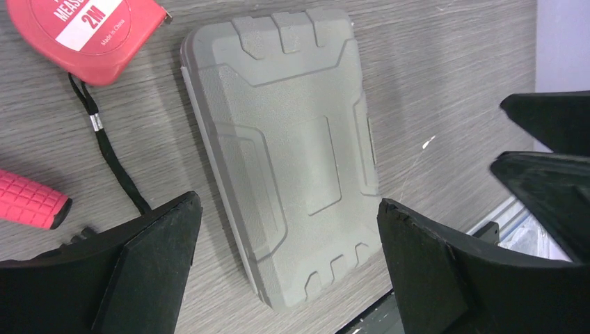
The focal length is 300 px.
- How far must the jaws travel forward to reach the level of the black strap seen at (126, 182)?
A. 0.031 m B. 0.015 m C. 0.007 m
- A.
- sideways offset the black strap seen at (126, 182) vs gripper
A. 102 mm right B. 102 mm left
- B.
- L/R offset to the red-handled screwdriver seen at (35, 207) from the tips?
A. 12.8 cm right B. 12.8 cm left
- B.
